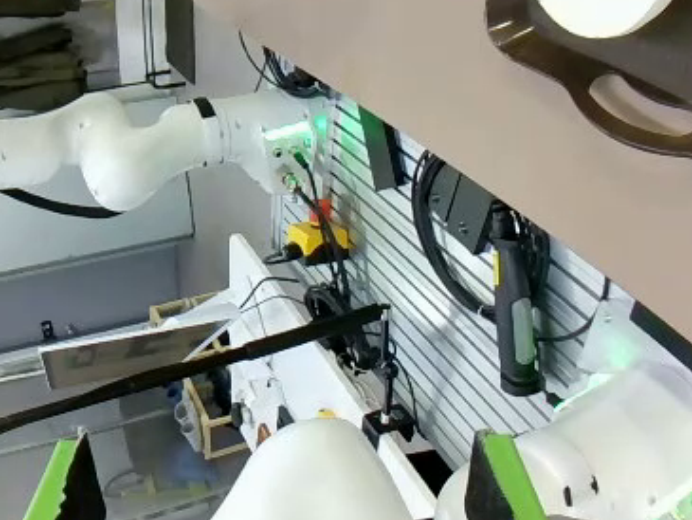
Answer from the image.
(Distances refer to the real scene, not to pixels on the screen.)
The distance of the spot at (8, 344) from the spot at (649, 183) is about 194.7 inches.
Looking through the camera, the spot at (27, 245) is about 162.6 inches away.
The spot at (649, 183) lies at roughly 16.4 inches from the camera.
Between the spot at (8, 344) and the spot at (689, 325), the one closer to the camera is the spot at (689, 325).
